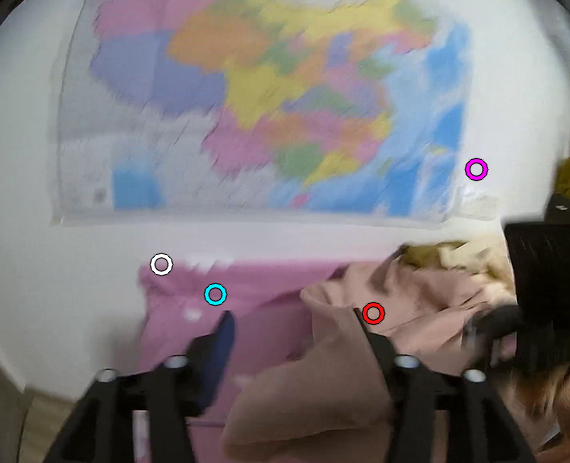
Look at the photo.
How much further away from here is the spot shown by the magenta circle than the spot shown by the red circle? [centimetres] By about 9 cm.
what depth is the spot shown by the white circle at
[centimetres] Estimated at 44 cm.
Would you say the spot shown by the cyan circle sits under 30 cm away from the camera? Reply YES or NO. NO
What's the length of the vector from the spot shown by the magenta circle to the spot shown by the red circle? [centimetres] The distance is about 51 cm.
